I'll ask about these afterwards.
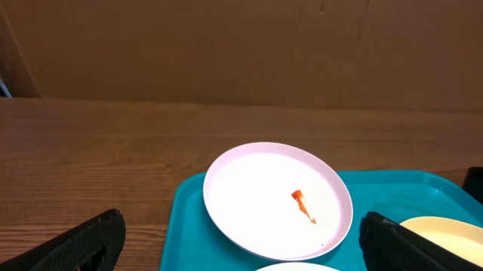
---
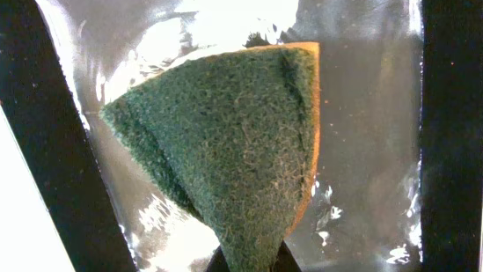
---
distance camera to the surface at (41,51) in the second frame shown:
14 centimeters.
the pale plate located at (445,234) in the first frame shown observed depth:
29 centimeters.
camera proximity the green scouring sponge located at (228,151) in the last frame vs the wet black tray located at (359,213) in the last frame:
The green scouring sponge.
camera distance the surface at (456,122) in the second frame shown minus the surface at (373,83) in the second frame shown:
-2 centimeters.
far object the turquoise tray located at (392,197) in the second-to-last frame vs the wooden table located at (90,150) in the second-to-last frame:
The wooden table.
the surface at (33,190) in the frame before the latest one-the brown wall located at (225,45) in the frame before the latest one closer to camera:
The surface at (33,190) in the frame before the latest one.
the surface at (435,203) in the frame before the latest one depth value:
35 centimeters.
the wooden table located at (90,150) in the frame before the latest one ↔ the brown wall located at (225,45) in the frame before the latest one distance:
34 centimeters.
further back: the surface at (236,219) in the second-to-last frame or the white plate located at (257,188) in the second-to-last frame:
The white plate located at (257,188) in the second-to-last frame.
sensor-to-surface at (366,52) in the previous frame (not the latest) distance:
57 centimeters.
